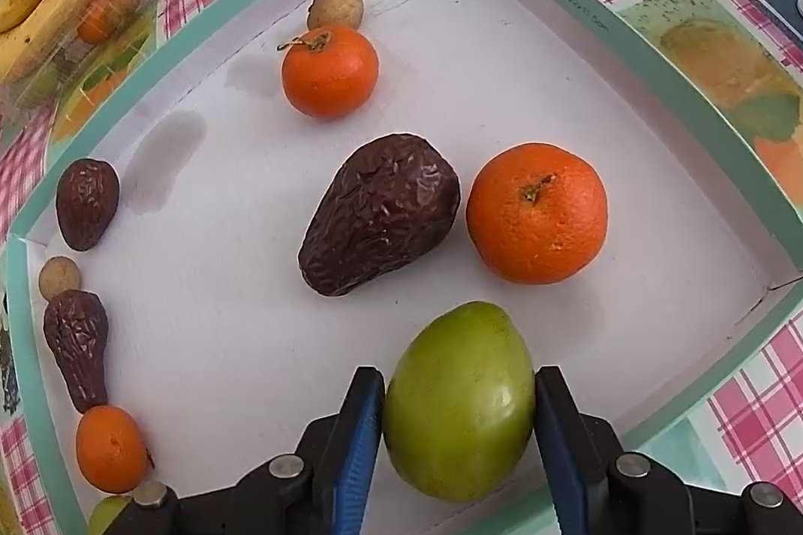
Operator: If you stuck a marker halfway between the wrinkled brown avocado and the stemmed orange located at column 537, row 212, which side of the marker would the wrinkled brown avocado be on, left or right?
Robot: left
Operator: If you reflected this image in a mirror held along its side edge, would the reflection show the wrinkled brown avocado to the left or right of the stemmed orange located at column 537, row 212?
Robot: right
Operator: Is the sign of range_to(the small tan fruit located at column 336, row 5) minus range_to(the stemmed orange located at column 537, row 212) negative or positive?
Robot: positive
